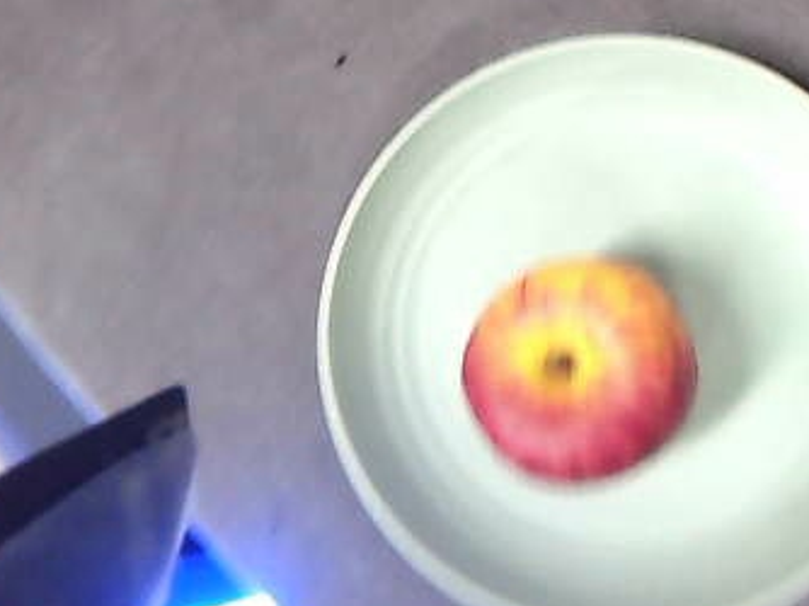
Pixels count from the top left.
How far must the end effector move forward until its tips are level with the apple at [582, 372], in mm? 157 mm
How far are the fingers' ends from the plate at [790, 236], in mm? 249 mm
Give the lateral move that would center the gripper on the apple at [582, 372]. (Unit: mm) 5 mm to the right
